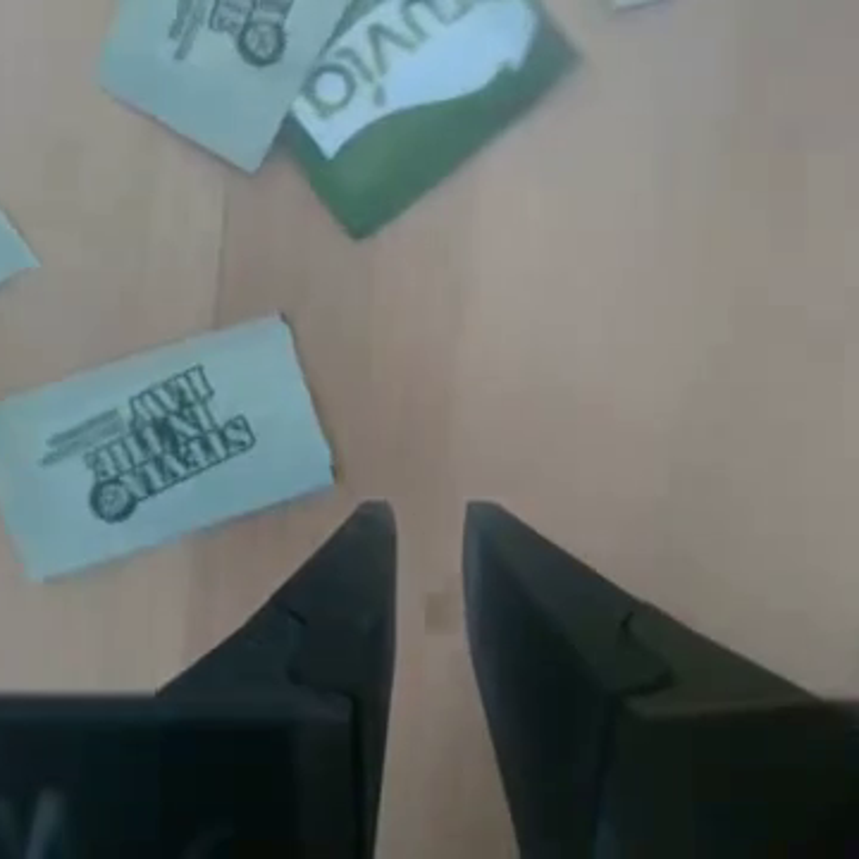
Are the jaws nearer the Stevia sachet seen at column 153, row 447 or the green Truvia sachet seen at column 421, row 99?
the Stevia sachet
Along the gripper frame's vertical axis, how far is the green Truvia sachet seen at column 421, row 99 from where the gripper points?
up by 62 mm
